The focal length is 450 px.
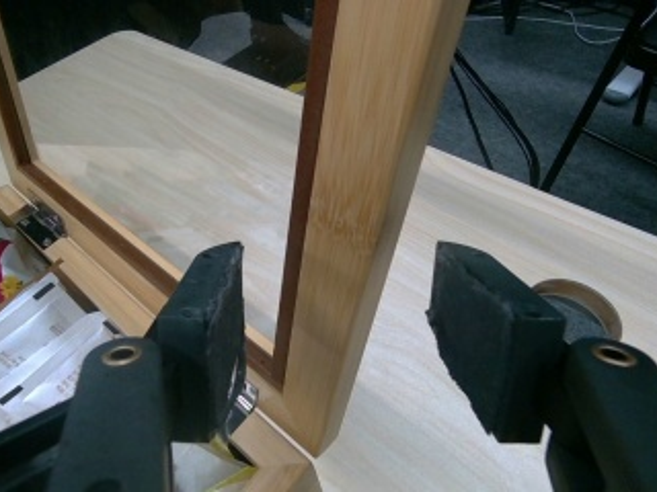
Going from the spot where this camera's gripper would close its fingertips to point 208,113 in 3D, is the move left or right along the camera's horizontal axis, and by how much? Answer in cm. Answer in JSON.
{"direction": "left", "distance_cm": 3.6}

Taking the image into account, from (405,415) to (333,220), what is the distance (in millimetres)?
163

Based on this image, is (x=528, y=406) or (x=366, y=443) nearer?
(x=528, y=406)

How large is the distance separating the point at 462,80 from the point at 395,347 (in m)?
1.443

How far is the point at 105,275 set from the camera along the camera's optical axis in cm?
19.8

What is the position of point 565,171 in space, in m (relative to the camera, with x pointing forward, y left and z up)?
(1.222, -0.627, 0.199)

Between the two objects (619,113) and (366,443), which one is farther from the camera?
(619,113)

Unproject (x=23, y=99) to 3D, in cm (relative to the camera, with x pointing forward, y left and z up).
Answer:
(19.9, 14.3, 6.9)

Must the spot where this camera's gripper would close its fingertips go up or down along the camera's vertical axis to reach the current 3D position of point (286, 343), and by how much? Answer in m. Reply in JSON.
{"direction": "down", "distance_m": 0.023}

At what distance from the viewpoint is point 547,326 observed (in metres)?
0.069

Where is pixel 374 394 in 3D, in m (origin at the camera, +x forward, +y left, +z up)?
(0.235, -0.024, -0.078)

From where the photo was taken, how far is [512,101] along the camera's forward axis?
1.418 meters

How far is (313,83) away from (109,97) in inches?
4.17

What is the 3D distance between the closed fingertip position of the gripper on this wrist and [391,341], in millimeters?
153

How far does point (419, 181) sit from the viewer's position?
0.332 m

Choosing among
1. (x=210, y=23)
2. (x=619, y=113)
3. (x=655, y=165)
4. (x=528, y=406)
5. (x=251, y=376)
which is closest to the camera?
(x=528, y=406)

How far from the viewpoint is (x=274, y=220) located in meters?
0.129

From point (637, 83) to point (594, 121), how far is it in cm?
20.3

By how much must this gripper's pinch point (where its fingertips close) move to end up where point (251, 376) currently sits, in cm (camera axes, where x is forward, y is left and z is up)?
(4.3, 2.8, -3.9)

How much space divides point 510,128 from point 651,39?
499 millimetres

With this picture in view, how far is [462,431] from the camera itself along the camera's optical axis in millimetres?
223

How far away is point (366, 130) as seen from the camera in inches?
3.32

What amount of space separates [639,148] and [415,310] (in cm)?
130.1

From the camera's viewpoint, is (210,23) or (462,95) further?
(462,95)

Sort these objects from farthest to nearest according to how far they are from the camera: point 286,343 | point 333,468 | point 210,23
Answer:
1. point 333,468
2. point 286,343
3. point 210,23

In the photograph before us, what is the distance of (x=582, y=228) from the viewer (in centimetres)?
29.8

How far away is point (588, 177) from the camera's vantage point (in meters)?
1.205
